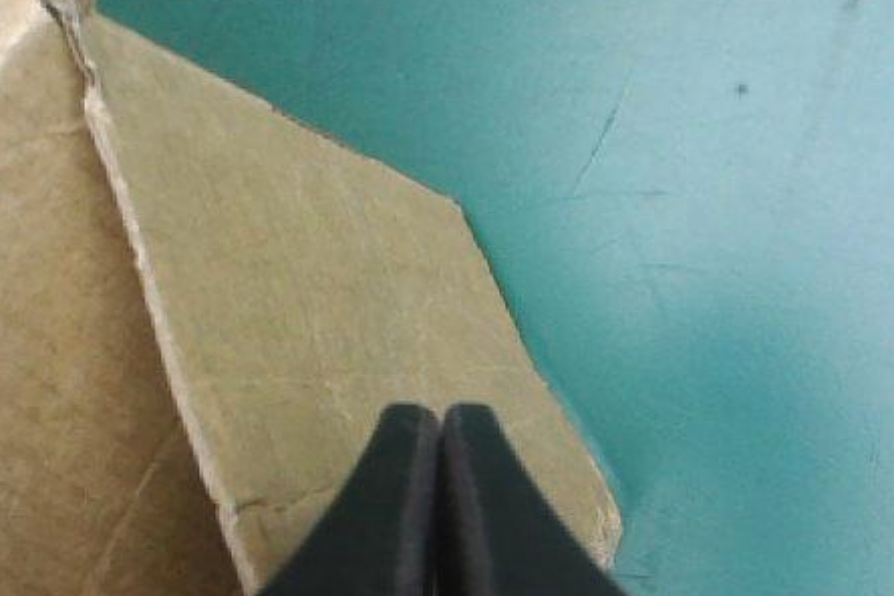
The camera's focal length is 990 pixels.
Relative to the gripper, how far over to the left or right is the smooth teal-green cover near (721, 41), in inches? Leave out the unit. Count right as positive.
+3.2
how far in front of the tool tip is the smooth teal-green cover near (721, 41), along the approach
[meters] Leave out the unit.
0.179
